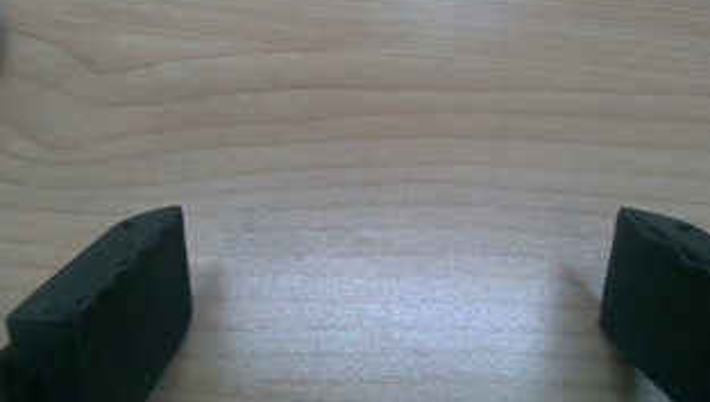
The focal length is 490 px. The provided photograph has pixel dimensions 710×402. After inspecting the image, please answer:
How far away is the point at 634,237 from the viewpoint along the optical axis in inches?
3.14

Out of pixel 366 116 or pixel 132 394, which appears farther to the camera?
pixel 366 116

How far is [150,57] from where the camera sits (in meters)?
0.14

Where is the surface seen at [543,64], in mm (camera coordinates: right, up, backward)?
(51, 37, -134)

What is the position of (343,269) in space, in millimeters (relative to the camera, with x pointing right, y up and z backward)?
(-2, -15, -107)

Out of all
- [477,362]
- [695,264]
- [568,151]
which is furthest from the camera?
[568,151]

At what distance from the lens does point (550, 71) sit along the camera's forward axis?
0.13m

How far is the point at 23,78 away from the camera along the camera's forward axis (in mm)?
132

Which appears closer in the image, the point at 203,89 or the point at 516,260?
the point at 516,260

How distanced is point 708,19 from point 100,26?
0.18 m

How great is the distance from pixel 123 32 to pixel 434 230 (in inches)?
4.08

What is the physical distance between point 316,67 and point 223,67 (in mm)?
25

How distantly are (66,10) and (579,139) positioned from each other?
148 mm

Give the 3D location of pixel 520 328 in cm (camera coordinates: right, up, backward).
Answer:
(3.4, -2.6, -10.1)

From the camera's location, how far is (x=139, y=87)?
5.12 inches

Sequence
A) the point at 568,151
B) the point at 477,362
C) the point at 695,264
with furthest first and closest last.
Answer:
the point at 568,151
the point at 477,362
the point at 695,264

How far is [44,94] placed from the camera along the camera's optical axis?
12.9 centimetres

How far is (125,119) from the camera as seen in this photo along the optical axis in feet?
0.41

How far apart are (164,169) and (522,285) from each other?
87mm

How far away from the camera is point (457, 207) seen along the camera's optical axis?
114 millimetres

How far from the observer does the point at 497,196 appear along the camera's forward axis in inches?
4.55

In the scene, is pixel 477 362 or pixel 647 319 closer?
pixel 647 319

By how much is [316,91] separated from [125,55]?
5.5cm
